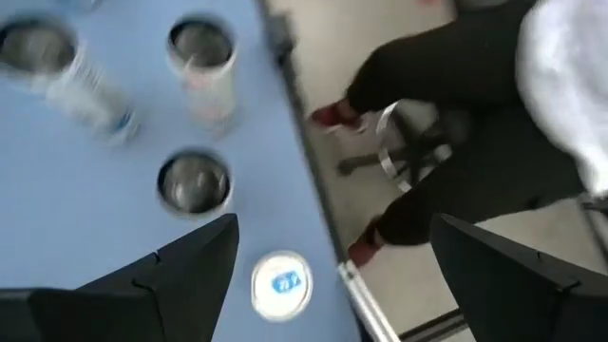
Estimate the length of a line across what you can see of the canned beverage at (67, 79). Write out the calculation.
Real size: about 4.9 cm
Opposite edges: (52, 102), (85, 53)
Size in pixels = sqrt((85 - 52)^2 + (102 - 53)^2) = 59 px
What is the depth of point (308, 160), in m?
0.430
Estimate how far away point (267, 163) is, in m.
0.409
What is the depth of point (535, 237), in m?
1.446
